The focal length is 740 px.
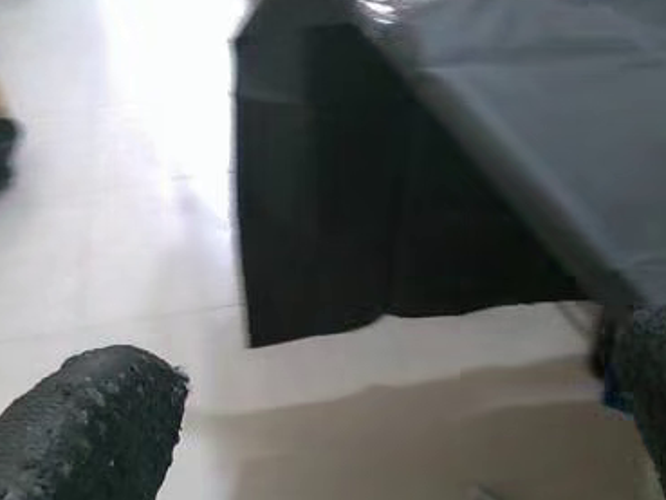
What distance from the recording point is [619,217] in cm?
27.3

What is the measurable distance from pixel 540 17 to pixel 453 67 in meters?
0.105

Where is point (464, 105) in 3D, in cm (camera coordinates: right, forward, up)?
(6.6, 37.0, 7.0)

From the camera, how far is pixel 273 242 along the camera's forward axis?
88.4cm

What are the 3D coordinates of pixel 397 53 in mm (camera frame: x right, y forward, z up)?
(40, 450, 115)

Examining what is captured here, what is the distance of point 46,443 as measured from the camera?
71 millimetres

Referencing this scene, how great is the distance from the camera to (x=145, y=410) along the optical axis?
9.2cm

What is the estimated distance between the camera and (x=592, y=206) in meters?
0.281

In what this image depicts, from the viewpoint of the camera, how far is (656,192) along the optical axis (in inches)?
11.31

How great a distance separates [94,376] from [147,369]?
0.012 meters

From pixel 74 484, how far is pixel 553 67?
0.378 meters

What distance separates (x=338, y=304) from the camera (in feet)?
3.128

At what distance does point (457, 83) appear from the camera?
0.389m

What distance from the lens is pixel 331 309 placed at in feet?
3.145

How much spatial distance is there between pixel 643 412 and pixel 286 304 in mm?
863

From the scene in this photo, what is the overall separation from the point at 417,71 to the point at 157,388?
350 mm

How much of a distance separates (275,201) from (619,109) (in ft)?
1.730

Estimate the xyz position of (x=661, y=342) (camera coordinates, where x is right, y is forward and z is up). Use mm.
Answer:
(41, 91, -12)
